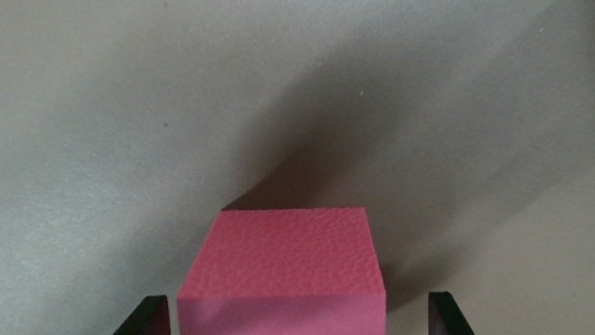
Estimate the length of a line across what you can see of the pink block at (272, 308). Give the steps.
Physical size ≈ 5.6 cm
Edges: (178, 308), (385, 308)
Size in the image = 385 - 178 = 207 px
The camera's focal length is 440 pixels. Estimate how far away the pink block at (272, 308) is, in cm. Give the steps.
Depth = focal length × physical size / size in the image = 440 × 5.6 / 207 = 11.9 cm
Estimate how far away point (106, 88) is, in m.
0.163
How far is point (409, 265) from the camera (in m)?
0.187
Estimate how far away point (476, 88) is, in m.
0.169
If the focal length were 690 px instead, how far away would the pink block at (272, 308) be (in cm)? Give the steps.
Depth = focal length × physical size / size in the image = 690 × 5.6 / 207 = 18.7 cm
